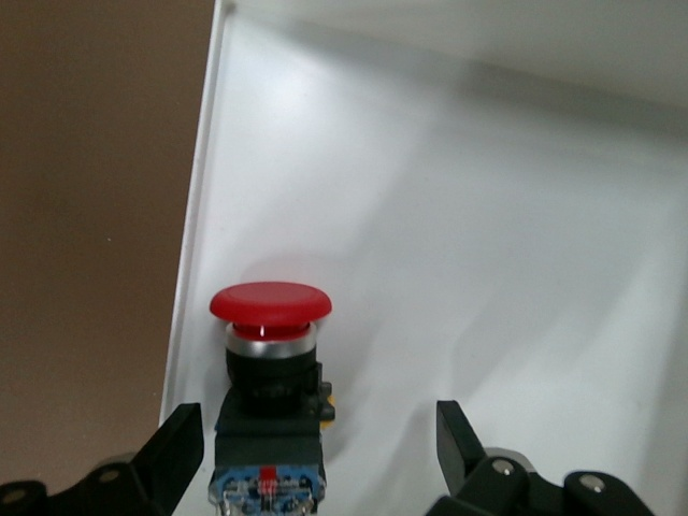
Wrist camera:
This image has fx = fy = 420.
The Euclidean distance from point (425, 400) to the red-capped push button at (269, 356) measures 3.0 in.
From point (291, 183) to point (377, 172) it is 1.3 in.
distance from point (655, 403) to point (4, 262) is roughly 15.0 in
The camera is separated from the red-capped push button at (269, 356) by 4.9 in.
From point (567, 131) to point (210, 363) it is 6.4 in.
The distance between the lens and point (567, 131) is 6.4 in.
